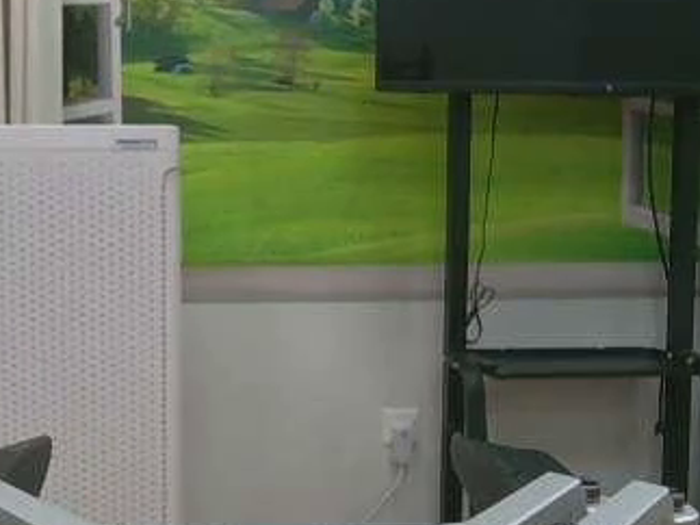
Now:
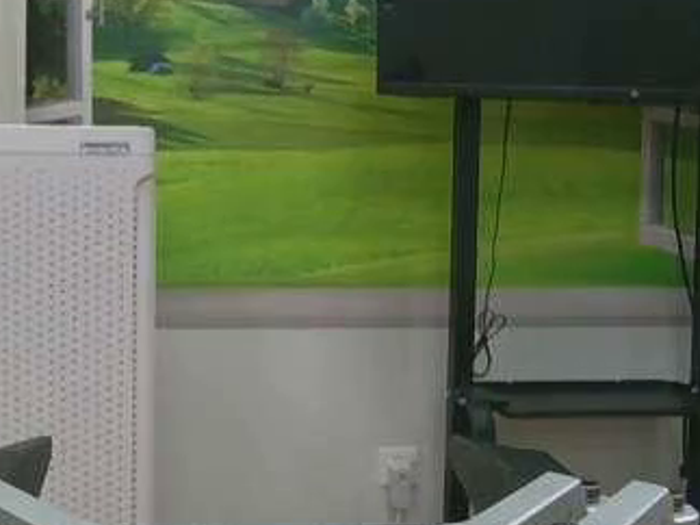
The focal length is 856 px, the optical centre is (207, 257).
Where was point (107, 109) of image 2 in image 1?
[135, 107]
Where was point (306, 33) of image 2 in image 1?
[314, 35]
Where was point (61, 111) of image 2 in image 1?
[94, 109]
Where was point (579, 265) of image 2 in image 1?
[565, 243]
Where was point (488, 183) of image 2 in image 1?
[481, 169]
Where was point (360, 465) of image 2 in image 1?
[366, 425]
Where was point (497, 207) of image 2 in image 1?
[489, 190]
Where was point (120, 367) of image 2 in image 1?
[151, 333]
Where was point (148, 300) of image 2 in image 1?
[175, 275]
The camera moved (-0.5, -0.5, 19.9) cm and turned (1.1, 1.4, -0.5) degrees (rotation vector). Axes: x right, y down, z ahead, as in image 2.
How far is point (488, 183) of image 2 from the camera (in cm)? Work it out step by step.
Match in image 1: (481, 169)
Lens distortion: small
Without the rotation = (481, 169) rotated by (-1.1, -1.4, 0.5) degrees = (458, 188)
Parallax in x = 458 - 488 = -30 px
Pixels from centre = 458 - 207 = 251 px
Depth = (focal length · move right - pixels from centre · move ahead) / parallax = (856 · (-0.5) - 251 · 19.9) / (-30) = (-428 - 4994.9) / (-30) = -5422.9 / (-30) = 180.8 cm
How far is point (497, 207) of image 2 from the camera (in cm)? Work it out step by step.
Match in image 1: (489, 190)
Lens distortion: small
Without the rotation = (489, 190) rotated by (-1.1, -1.4, 0.5) degrees = (466, 209)
Parallax in x = 466 - 497 = -31 px
Pixels from centre = 466 - 207 = 259 px
Depth = (focal length · move right - pixels from centre · move ahead) / parallax = (856 · (-0.5) - 259 · 19.9) / (-31) = (-428 - 5154.1) / (-31) = -5582.1 / (-31) = 180.1 cm
